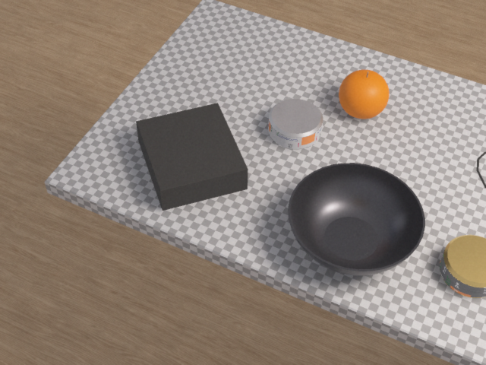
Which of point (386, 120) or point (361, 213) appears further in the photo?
point (386, 120)

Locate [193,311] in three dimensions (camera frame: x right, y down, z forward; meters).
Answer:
(-0.119, 0.308, 1.824)

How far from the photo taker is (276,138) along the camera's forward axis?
1.19 metres

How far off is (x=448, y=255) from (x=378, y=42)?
1.56 m

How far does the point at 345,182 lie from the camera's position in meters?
1.11

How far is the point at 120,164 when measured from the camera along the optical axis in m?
1.17

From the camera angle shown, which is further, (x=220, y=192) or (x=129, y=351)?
(x=129, y=351)

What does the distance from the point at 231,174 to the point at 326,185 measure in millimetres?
137

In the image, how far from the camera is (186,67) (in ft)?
4.30

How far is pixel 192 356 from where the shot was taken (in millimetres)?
1748

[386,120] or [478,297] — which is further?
[386,120]

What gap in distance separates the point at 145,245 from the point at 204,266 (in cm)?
16.6

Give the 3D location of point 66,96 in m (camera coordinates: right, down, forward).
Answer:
(-0.531, -0.257, 2.293)

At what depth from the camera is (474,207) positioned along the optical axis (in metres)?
1.12

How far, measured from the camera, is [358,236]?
42.49 inches

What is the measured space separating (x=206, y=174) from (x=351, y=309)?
0.28 m

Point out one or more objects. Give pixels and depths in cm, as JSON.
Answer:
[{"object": "bowl", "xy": [356, 218], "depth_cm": 109.9}]

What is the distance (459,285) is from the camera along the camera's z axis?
100.8 cm
